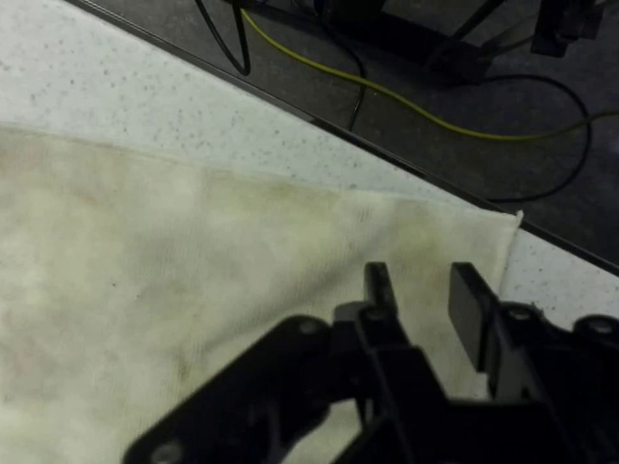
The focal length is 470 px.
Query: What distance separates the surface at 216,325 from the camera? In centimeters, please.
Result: Around 25 cm.
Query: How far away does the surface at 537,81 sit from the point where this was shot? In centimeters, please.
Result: The surface at 537,81 sits about 102 cm away.
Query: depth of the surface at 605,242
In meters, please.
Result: 1.08 m.
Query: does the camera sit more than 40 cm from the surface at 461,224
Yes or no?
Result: no
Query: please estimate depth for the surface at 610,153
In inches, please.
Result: 41 in from the camera.
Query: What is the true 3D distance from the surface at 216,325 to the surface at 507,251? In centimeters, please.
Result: Approximately 16 cm.
